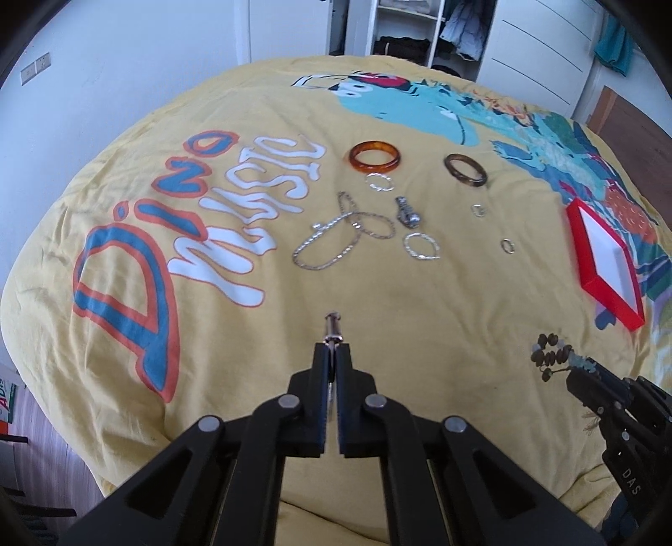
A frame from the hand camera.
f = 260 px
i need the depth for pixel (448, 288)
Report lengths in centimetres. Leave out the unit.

23.3

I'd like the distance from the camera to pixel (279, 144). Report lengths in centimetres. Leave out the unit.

33.8

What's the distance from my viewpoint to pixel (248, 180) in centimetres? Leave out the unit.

28.6

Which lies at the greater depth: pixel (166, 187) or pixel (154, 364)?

pixel (166, 187)

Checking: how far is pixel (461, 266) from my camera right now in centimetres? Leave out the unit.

24.9

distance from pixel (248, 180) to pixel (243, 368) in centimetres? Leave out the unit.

22.1

